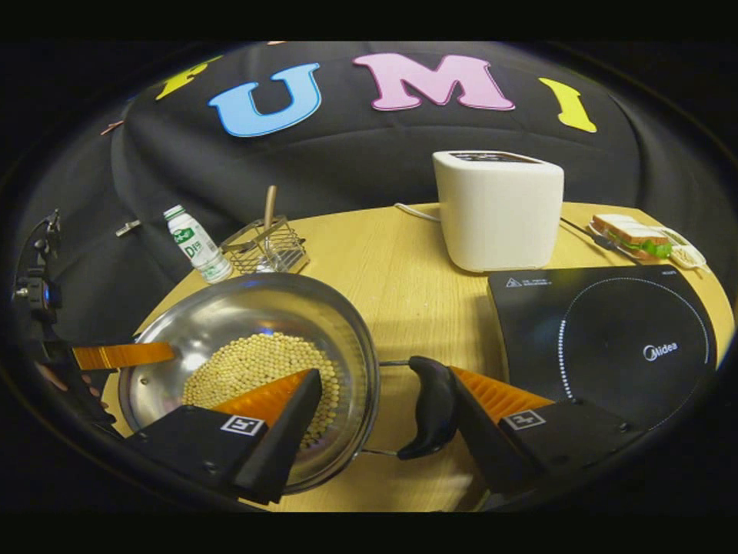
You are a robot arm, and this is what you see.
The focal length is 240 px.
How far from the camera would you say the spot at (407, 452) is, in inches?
The depth is 3.2 inches.
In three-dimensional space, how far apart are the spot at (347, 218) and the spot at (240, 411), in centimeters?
About 52.6 centimeters.
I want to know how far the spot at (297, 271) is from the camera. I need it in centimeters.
That's 37.4 centimeters.
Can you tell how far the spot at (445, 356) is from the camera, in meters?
Roughly 0.190 meters from the viewpoint.
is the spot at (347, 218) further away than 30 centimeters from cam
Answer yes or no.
yes
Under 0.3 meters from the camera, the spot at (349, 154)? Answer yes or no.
no
